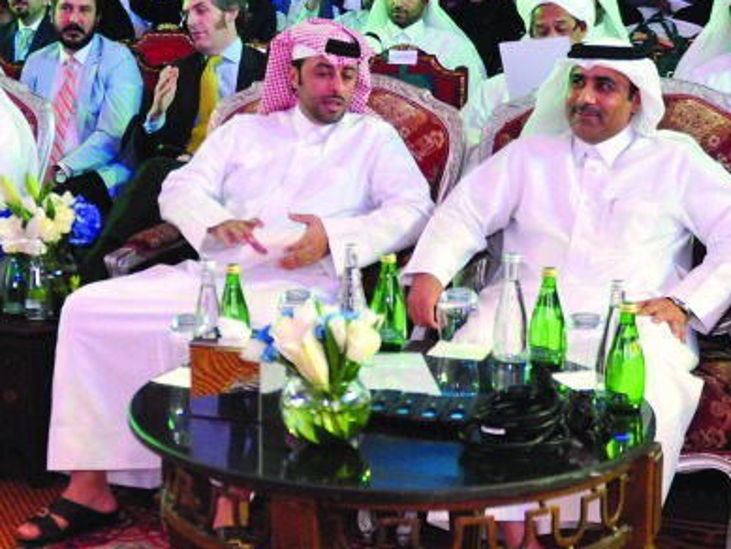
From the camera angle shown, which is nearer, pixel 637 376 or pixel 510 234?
pixel 637 376

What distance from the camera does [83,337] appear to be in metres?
3.77

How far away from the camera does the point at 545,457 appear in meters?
2.49

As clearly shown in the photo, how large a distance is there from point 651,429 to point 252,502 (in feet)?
2.18

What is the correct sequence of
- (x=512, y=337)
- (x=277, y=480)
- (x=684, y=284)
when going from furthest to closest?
(x=684, y=284) > (x=512, y=337) > (x=277, y=480)

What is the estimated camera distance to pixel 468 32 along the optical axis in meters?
9.32

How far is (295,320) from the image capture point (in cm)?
247

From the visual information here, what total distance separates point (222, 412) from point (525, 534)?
56 centimetres

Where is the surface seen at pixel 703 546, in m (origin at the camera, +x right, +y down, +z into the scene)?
(0.76, 0.62, 3.77)

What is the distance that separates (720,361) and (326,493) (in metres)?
1.53

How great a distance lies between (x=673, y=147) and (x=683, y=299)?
0.44m

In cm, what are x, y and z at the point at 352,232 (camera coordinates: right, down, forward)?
(-4, -11, 396)

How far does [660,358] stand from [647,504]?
762 mm

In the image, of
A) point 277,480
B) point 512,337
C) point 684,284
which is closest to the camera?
point 277,480

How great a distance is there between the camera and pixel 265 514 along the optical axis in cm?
257

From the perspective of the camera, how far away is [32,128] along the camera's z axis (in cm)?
473

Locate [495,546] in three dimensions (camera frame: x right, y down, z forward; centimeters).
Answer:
(19, 42, 247)

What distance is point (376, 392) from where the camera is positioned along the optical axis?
9.05ft

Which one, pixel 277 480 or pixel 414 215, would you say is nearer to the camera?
pixel 277 480

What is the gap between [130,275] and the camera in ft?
13.0

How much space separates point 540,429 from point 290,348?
409 millimetres

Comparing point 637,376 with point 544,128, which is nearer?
point 637,376

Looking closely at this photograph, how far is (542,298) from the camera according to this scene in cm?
299
